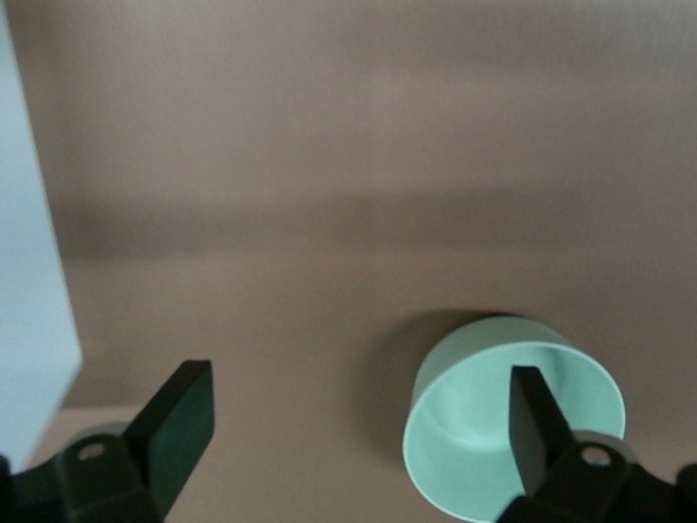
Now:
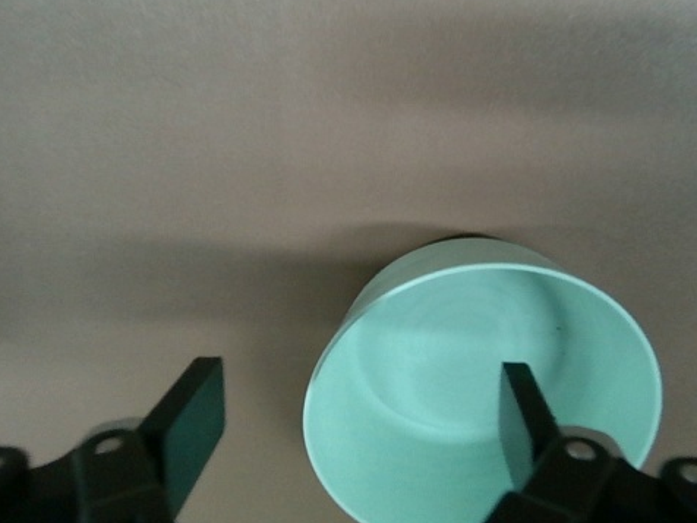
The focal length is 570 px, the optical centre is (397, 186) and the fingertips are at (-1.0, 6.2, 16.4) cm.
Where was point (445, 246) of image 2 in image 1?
[488, 325]
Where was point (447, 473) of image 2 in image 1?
[491, 474]
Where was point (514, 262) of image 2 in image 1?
[537, 340]
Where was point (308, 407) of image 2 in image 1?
[405, 445]
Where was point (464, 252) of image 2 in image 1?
[500, 330]
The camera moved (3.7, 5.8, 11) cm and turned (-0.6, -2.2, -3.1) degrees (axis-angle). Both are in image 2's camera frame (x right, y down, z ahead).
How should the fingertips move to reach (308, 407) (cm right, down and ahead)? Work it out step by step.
In image 1: (405, 445)
Lens distortion: small
With the camera's turn undone = (405, 445) rotated by (0.6, 2.2, 3.1) degrees = (413, 439)
Parallax in x = 413 − 308 = 105 px
Pixels from centre = 413 − 397 = 16 px
Depth = (focal length × move right − pixels from centre × move ahead) ÷ parallax = (570 × 3.7 − 16 × 11) ÷ 105 = (2109 − 176) ÷ 105 = 1933 ÷ 105 = 18.4 cm
Right of the camera = (x − centre x) × depth ÷ focal length = (308 − 397) × 18.4 ÷ 570 = -2.9 cm
Down from the camera = (y − centre y) × depth ÷ focal length = (407 − 186) × 18.4 ÷ 570 = 7.1 cm
From the fingertips = (right, down, depth) − fingertips = (-2.9, 7.1, 18.4) − (-1.0, 6.2, 16.4) = (-1.9, 0.9, 2.0) cm
Would closing now pinch that exact spot? no
